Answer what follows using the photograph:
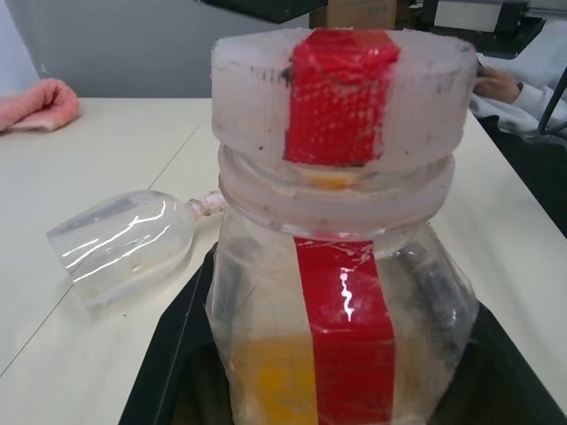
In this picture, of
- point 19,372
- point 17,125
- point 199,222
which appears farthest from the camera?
point 17,125

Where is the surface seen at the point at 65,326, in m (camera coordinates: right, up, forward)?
(-0.152, -0.077, 0.240)

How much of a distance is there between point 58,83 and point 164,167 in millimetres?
310

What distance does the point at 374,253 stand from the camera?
62mm

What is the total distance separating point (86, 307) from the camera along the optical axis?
0.25 meters

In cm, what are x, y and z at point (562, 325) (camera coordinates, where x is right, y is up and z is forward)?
(17.9, -7.0, 22.2)

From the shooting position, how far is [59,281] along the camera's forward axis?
0.27m

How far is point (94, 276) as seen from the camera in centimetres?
22.4

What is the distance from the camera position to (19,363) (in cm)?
22.1

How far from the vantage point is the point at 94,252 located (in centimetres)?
22.4

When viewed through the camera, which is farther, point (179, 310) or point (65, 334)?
point (65, 334)

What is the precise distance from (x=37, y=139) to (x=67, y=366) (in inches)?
16.55

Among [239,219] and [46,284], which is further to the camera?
[46,284]

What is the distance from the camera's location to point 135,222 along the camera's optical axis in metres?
0.24

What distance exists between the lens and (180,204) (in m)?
0.26

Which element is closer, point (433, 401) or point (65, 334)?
point (433, 401)

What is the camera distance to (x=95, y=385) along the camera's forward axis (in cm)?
20.7

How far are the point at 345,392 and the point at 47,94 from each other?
65.8cm

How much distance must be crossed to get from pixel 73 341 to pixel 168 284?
0.07 m

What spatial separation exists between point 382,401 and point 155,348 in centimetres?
4.0

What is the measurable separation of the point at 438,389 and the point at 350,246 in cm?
3.0

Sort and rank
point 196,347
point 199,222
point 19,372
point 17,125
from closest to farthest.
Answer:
point 196,347, point 19,372, point 199,222, point 17,125

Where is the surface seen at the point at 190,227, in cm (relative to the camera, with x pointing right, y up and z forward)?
(-7.0, -0.8, 26.3)
